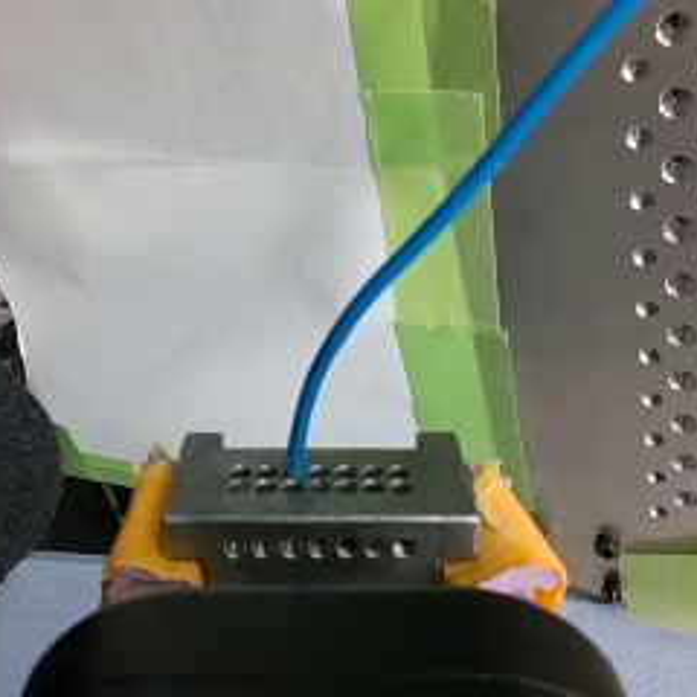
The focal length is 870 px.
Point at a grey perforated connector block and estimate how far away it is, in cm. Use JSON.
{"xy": [364, 524], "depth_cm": 13.0}
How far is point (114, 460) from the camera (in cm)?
51.8
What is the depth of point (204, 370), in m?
0.42
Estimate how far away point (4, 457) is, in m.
0.50
